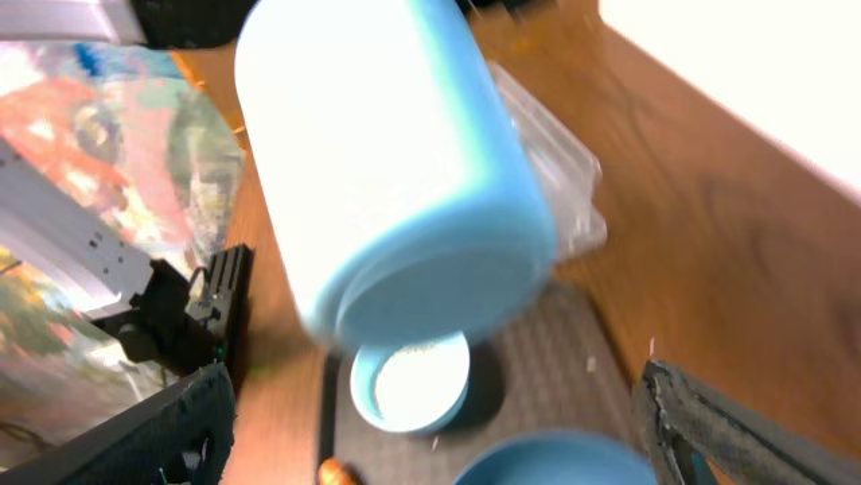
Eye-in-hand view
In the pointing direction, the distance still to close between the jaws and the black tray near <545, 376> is 10.3 inches.
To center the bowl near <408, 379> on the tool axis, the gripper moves 0.8 inches left and 9.8 inches down.
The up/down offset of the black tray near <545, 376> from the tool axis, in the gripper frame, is 8.9 inches down.
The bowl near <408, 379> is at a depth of 17.9 inches.
